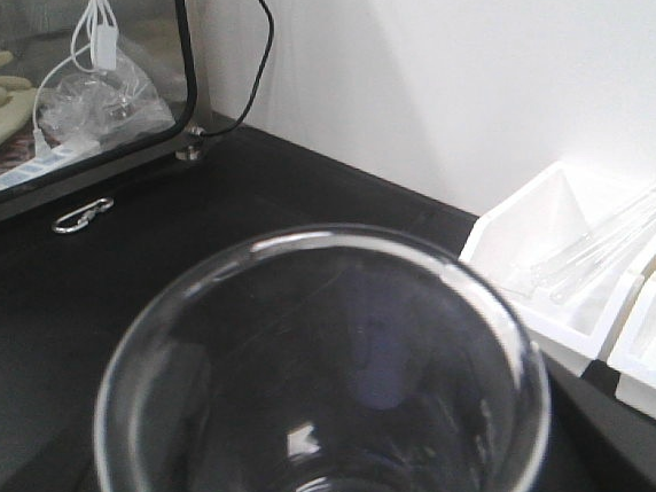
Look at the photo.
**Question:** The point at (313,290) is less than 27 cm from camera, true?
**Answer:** yes

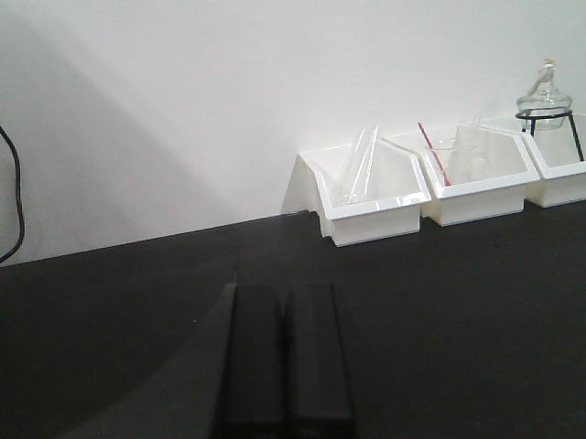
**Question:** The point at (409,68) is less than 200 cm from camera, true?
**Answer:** yes

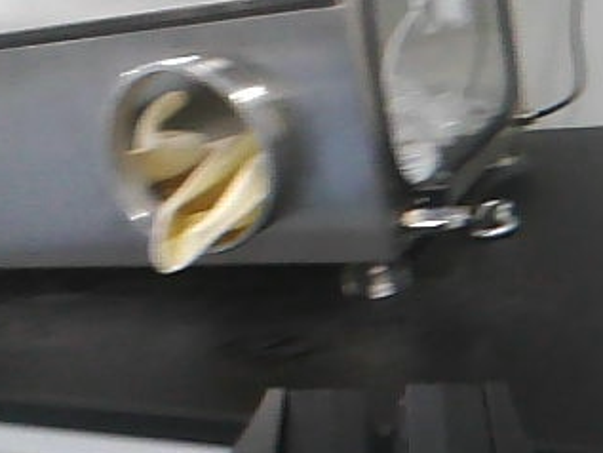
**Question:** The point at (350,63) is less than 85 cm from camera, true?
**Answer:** yes

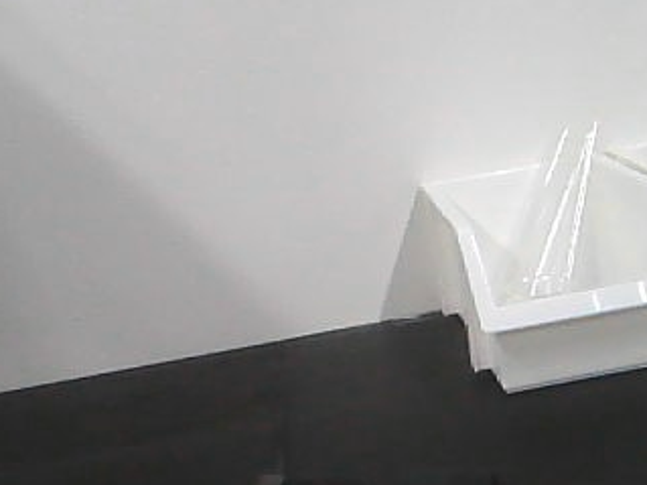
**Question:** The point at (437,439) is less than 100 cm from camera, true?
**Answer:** yes

